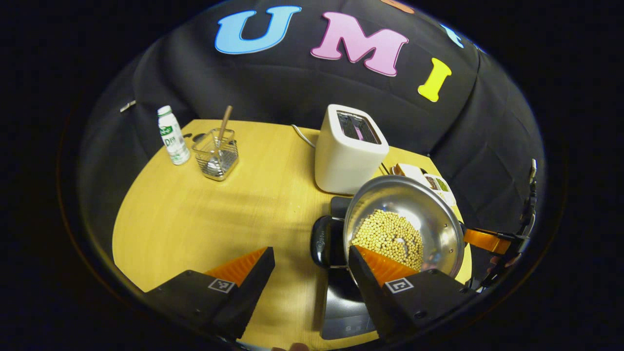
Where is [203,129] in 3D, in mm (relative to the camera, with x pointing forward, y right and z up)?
(475, -422, 214)

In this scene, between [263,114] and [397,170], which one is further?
[263,114]

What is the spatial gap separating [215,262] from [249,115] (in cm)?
62.7

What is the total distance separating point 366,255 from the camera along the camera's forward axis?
0.117 metres

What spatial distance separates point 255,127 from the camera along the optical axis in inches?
20.90

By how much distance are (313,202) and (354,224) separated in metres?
0.127

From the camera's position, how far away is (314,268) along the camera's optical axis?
237 millimetres

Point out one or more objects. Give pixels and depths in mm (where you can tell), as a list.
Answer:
- black induction cooktop [343, 312]
- steel pot [414, 194]: 268 mm
- wire basket [217, 156]
- wooden table [204, 219]: 258 mm
- bottle [170, 136]
- white toaster [348, 151]: 269 mm

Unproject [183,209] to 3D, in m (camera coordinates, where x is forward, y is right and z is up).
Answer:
(0.254, -0.283, -0.081)

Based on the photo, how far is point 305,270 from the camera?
9.17 inches

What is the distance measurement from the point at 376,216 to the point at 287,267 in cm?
19.6

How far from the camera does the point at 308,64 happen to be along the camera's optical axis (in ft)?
1.434

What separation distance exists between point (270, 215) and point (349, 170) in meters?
0.192

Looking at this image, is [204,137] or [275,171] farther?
[275,171]

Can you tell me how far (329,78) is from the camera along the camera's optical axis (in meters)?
0.487

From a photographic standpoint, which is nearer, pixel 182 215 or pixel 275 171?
pixel 182 215

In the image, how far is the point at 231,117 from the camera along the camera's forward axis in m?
0.585

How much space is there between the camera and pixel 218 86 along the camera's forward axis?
45.1 cm
